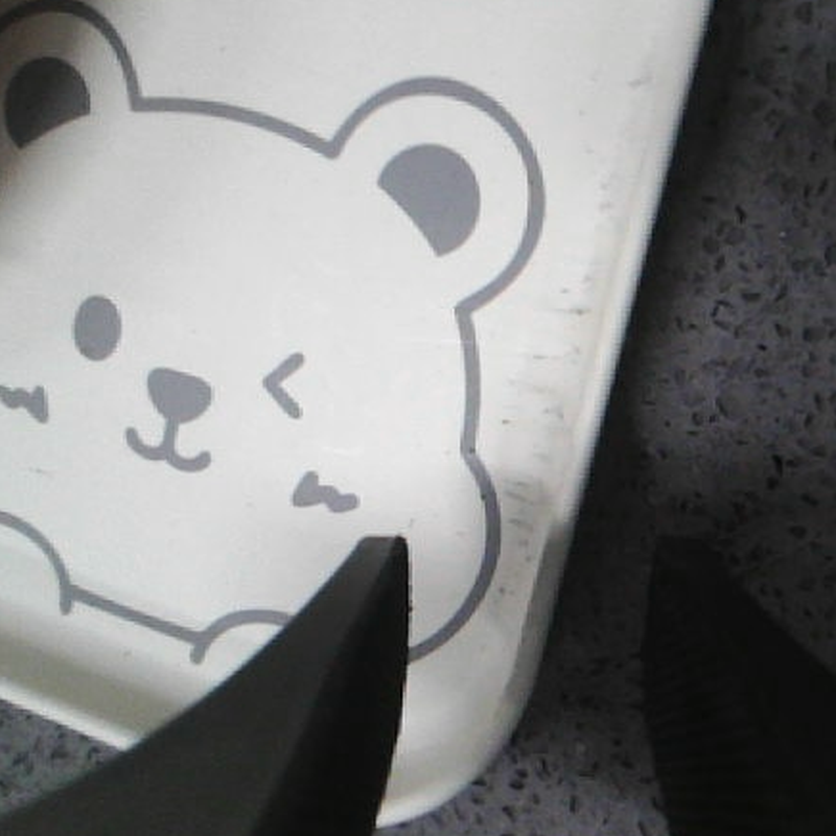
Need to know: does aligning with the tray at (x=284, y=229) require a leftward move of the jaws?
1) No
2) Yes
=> 2
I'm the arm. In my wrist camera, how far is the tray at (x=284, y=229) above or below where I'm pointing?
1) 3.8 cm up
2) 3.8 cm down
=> 1
